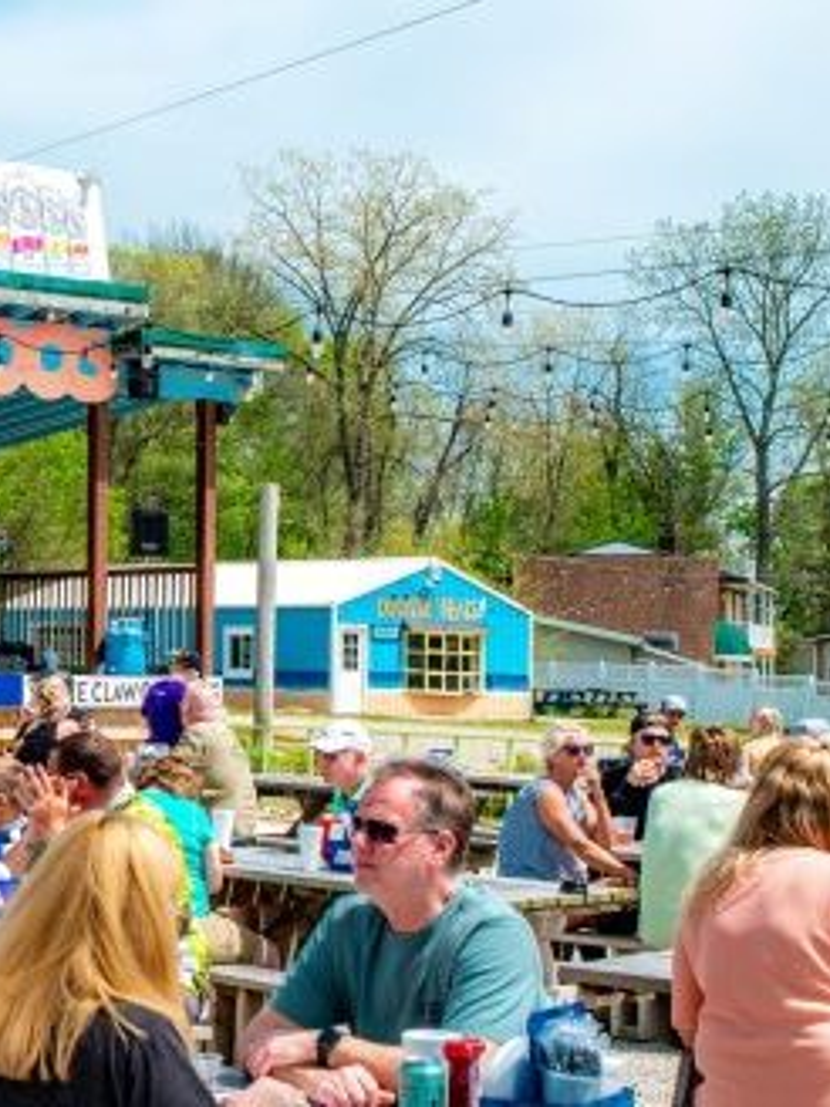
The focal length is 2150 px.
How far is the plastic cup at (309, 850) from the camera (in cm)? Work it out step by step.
Opposite edges: (309, 823), (309, 872)
Actual size ≈ 20.8 cm
Size in pixels = 872 − 823 = 49 px
Distance from the camera = focal length × actual size / size in pixels = 2150 × 20.8 / 49 = 912.7 cm
